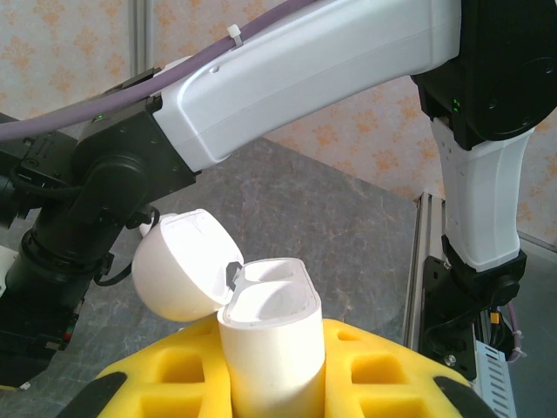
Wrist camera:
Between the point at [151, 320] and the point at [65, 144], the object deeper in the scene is the point at [151, 320].
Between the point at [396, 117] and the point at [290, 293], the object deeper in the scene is the point at [396, 117].
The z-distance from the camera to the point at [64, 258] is 242 mm.
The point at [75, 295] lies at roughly 267 mm from the camera.
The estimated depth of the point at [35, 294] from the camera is 252 mm.
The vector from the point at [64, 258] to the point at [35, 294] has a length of 42 mm.
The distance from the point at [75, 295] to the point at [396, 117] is 627 mm.
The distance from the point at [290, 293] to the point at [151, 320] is 357 mm.
